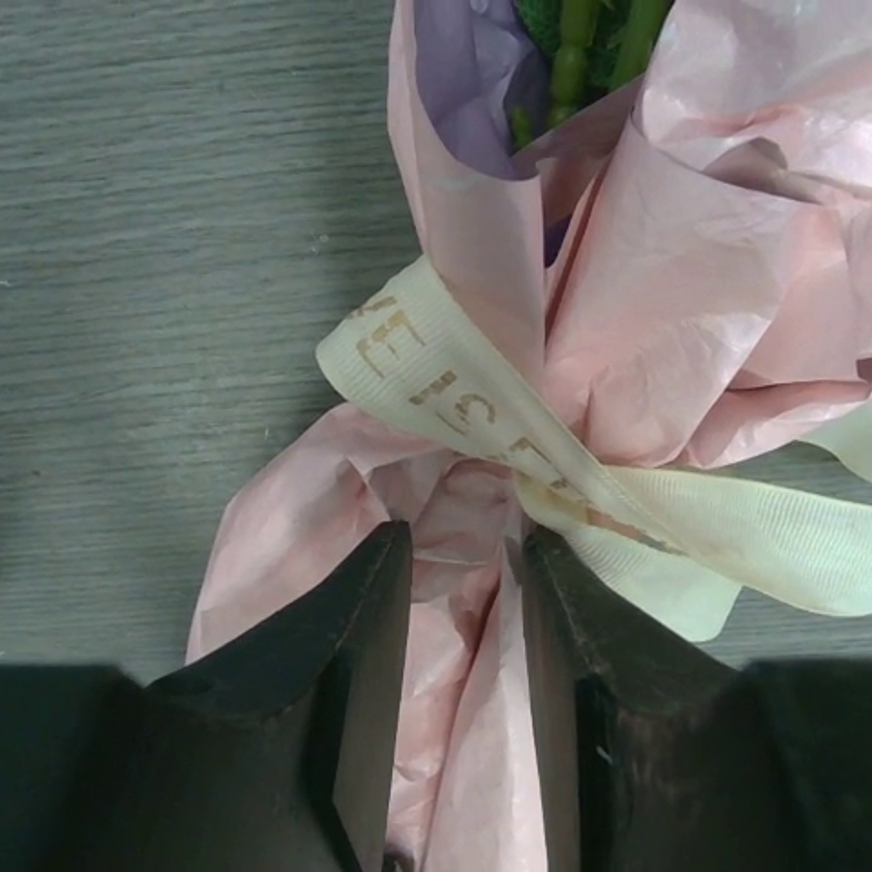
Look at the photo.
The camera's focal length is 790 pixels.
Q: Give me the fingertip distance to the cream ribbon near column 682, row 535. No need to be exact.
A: about 0.04 meters
